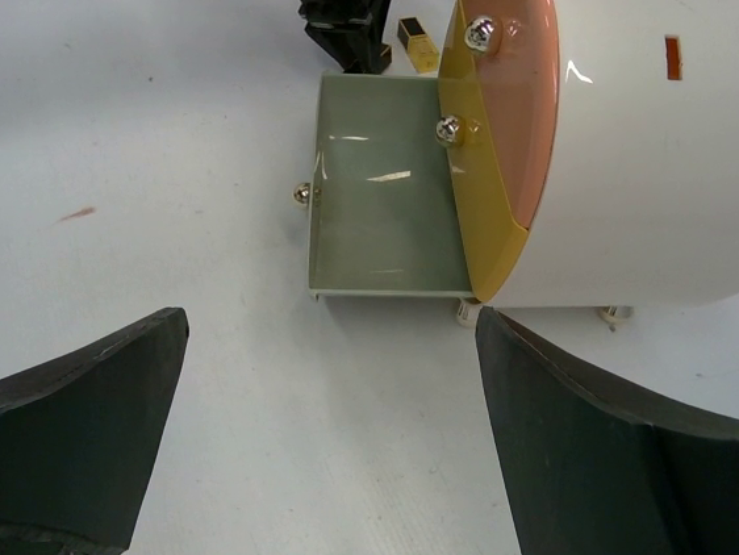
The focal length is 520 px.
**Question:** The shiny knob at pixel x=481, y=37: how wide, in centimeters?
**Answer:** 2.1

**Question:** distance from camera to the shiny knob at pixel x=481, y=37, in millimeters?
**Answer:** 287

